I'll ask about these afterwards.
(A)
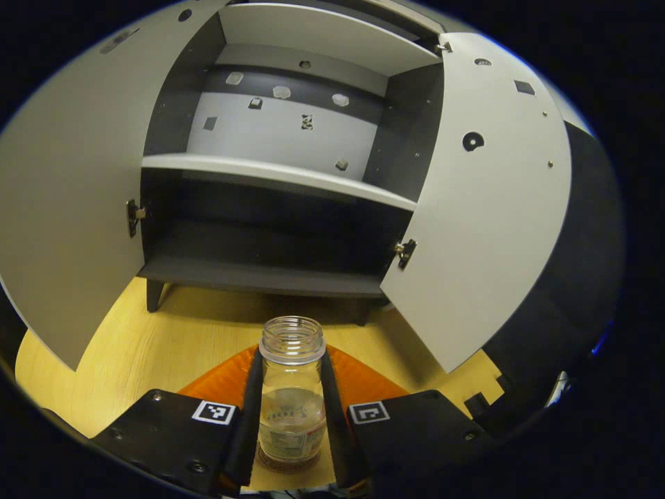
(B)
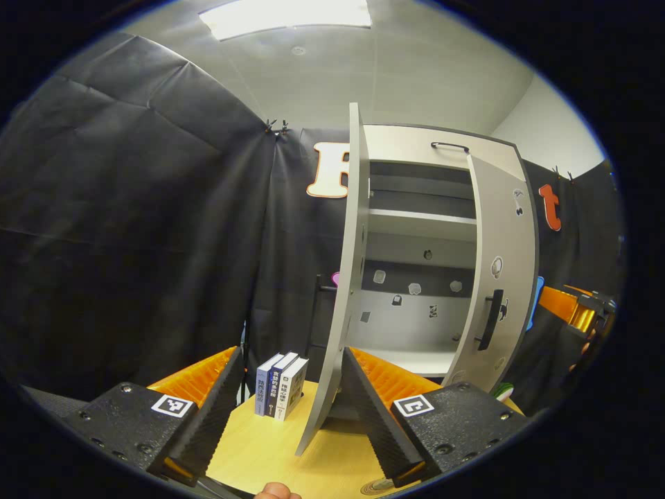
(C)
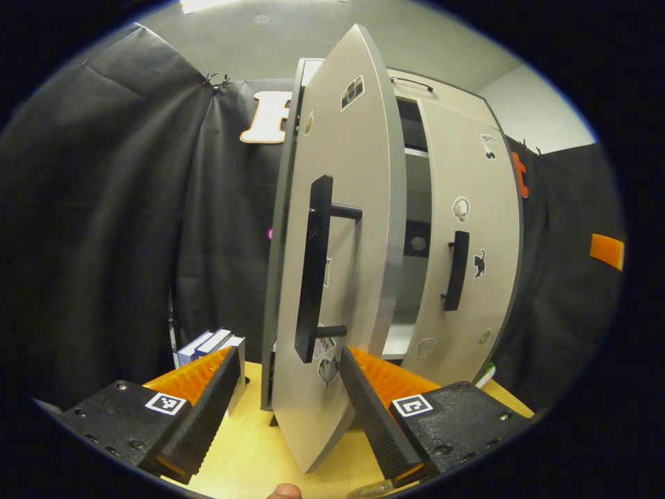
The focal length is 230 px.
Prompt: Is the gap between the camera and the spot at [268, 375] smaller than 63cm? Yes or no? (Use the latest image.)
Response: yes

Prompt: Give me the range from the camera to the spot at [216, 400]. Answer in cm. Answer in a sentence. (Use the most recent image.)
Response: The depth is 7.2cm.

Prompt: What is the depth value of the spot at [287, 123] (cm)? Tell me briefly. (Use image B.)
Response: Around 102.3cm.

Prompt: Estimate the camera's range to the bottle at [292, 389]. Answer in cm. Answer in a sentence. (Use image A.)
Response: That's 10.7cm.

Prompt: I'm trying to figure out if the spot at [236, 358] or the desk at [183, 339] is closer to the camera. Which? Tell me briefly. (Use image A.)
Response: Should be the spot at [236, 358].

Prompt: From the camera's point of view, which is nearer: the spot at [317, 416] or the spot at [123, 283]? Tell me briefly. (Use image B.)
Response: Going with the spot at [317, 416].

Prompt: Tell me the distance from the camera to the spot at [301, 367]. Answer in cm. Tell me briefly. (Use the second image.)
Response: 59.2cm from the camera.

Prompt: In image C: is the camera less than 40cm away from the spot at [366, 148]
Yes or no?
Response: yes

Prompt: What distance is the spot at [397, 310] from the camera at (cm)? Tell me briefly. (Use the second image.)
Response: Maybe 73.2cm.

